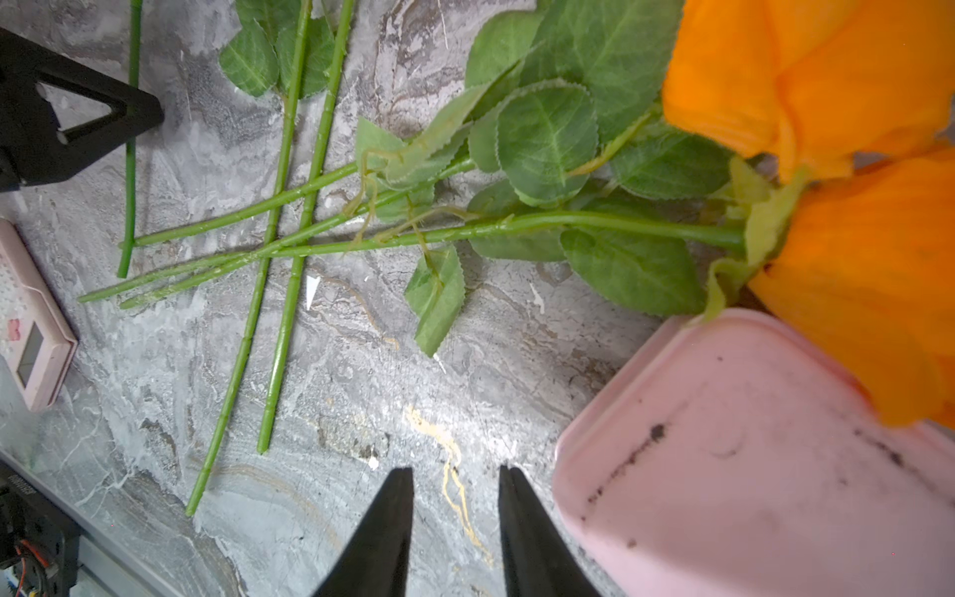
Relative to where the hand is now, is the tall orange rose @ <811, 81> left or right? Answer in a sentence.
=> With the gripper as reference, the tall orange rose @ <811, 81> sits to the right.
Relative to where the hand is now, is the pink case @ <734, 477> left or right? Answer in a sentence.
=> With the gripper as reference, the pink case @ <734, 477> sits to the right.
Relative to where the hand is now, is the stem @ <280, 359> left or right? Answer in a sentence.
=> With the gripper as reference, the stem @ <280, 359> sits to the left.
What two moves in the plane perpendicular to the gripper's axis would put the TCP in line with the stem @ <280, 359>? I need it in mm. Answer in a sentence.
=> Aligning the claw with the stem @ <280, 359> in the tool frame takes 104 mm left and 30 mm down.
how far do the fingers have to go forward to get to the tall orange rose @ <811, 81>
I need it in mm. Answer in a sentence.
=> Counting only the direction the gripper points, the tall orange rose @ <811, 81> is ahead of the jaw tips by 15 mm.
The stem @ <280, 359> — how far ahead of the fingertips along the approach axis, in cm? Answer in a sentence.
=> The forward offset of the stem @ <280, 359> from the gripper's fingertips along the approach axis is 9.3 cm.
